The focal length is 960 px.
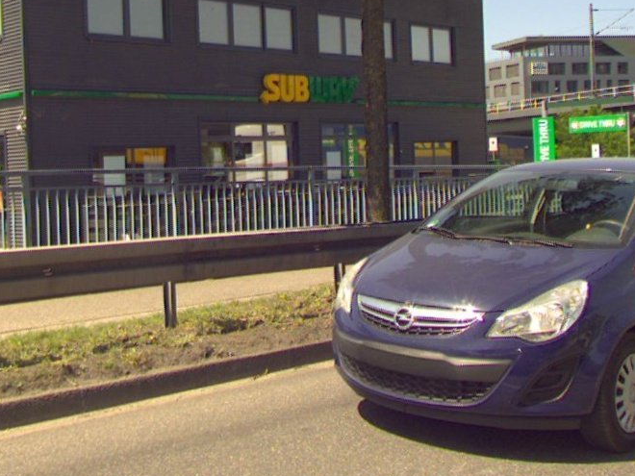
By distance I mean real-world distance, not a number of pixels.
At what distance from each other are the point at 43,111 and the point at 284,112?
7.34m

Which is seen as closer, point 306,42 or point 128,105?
point 128,105

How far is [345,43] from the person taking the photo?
26336mm

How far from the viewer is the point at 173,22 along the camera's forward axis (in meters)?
21.2

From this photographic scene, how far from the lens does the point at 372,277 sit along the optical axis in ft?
18.6

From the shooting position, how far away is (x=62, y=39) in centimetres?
1879

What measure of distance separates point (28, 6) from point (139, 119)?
11.7 feet

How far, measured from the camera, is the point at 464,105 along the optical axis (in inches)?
1215

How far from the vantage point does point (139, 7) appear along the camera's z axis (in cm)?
2059

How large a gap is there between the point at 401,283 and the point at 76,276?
2.17 meters

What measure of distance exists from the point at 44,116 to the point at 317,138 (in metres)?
8.66

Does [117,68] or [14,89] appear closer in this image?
[14,89]

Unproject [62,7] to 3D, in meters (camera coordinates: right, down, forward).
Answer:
(-5.21, -4.53, 18.79)

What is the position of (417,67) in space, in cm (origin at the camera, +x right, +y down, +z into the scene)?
(286, -486, 2882)

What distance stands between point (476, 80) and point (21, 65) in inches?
679

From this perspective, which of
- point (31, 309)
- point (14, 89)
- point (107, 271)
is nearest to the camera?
point (107, 271)

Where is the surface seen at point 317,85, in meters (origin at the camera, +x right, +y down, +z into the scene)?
(-0.01, -3.84, 25.07)

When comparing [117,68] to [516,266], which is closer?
[516,266]

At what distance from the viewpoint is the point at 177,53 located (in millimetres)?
21393

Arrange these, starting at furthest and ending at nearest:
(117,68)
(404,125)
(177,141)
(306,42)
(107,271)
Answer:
(404,125)
(306,42)
(177,141)
(117,68)
(107,271)

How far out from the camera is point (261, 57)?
23550mm

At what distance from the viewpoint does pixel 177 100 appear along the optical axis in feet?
70.3

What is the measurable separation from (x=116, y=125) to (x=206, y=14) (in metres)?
3.90
